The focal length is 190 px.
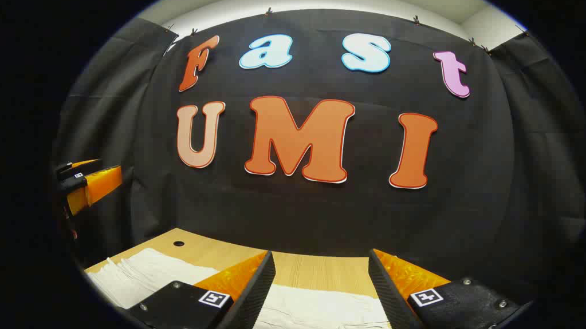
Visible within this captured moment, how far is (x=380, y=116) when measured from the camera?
54.0 centimetres

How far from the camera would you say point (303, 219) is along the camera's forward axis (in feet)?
2.129

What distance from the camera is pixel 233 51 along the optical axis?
1.920 ft

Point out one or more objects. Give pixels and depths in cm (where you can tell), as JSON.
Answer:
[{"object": "trousers", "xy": [323, 321]}, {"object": "booth wall", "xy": [318, 210], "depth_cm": 63.2}, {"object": "light wooden desk", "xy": [318, 270], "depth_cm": 56.4}]

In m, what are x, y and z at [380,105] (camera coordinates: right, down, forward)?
(0.282, -0.230, 0.533)

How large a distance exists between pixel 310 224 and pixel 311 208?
7.4 centimetres

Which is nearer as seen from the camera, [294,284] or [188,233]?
[294,284]

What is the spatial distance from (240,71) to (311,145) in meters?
0.423

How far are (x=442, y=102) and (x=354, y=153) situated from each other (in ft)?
1.405

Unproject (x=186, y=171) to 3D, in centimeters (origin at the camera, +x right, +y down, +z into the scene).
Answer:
(-46.5, 2.6, 69.8)

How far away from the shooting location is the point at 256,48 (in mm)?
572

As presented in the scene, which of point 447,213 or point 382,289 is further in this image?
point 447,213

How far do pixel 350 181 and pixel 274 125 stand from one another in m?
0.332

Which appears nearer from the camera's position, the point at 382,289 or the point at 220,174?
the point at 382,289

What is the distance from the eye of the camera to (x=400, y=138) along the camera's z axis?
1.767 ft

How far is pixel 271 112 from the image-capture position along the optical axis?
588 millimetres

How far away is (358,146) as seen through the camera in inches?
22.40

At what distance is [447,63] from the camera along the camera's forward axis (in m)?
0.432
